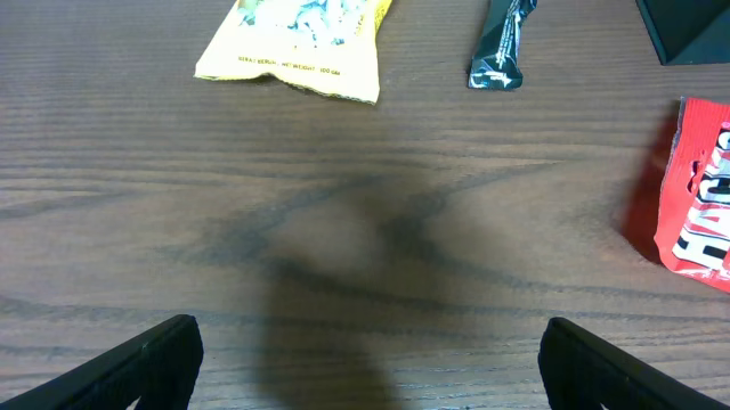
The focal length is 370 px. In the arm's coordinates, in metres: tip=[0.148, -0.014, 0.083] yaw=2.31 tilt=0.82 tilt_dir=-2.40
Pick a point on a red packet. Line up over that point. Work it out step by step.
Red packet: at (692, 229)
Where the gripper would land: (365, 341)
Error right in the image ≈ 0.165 m
Error up in the image ≈ 0.055 m
Image right, in the arm's axes = (cos(yaw), sin(yaw)) = (cos(2.31), sin(2.31)) = (-0.674, 0.739)
Image up, in the arm's axes = (-sin(yaw), cos(yaw)) = (-0.739, -0.674)
Move = error right × image right + error up × image up = 0.165 × (-0.674, 0.739) + 0.055 × (-0.739, -0.674) = (-0.152, 0.085) m
Goal = tip + move = (0.148, -0.014) + (-0.152, 0.085) = (-0.004, 0.071) m
Length of the move = √((-0.152)² + 0.085²) = 0.174 m
Lined up already (within 0.02 m)? 0.174 ≥ 0.02, so no
